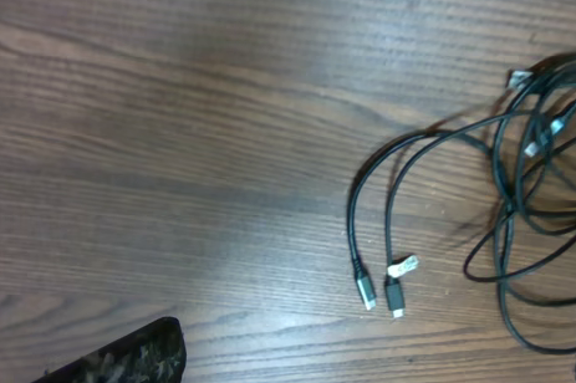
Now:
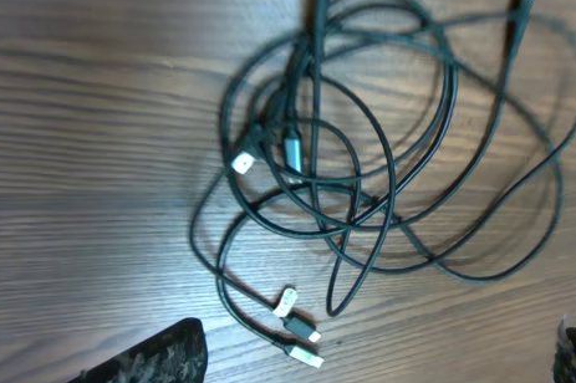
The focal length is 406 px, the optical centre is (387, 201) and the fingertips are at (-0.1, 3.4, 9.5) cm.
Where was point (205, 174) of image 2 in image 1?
[333, 187]
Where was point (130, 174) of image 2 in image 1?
[273, 178]
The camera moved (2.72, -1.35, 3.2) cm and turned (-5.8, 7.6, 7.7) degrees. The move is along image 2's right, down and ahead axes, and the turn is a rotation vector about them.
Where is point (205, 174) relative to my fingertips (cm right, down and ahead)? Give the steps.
Same point in image 1: (333, 187)
Lens distortion: small
Corrected for the turn = (333, 187) rotated by (5.8, -7.6, -7.7) degrees = (272, 156)
Shift in x = 272 - 205 = 67 px
Pixels from centre = 272 - 387 = -115 px
Depth = (focal length * move right - pixels from centre * move ahead) / shift = (406 * 2.72 - (-115) * 3.2) / 67 = (1104.32 - (-368)) / 67 = 1472.32 / 67 = 22.0 cm
Right of the camera = (x - centre x) * depth / focal length = (205 - 387) * 22.0 / 406 = -9.9 cm
Down from the camera = (y - centre y) * depth / focal length = (174 - 201) * 22.0 / 406 = -1.5 cm
From the fingertips = (right, down, depth) - fingertips = (-9.9, -1.5, 22.0) - (-0.1, 3.4, 9.5) = (-9.8, -4.9, 12.5) cm
Would the fingertips close on that exact spot? no
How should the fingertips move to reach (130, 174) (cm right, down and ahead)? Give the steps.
Same point in image 1: (273, 178)
Lens distortion: small
Corrected for the turn = (273, 178) rotated by (5.8, -7.6, -7.7) degrees = (206, 155)
Shift in x = 206 - 130 = 76 px
Pixels from centre = 206 - 387 = -181 px
Depth = (focal length * move right - pixels from centre * move ahead) / shift = (406 * 2.72 - (-181) * 3.2) / 76 = (1104.32 - (-579.2)) / 76 = 1683.52 / 76 = 22.2 cm
Right of the camera ~ -14.3 cm
Down from the camera ~ -1.5 cm
From the fingertips = (right, down, depth) - fingertips = (-14.3, -1.5, 22.2) - (-0.1, 3.4, 9.5) = (-14.2, -4.9, 12.7) cm
Would the fingertips close on that exact spot? no
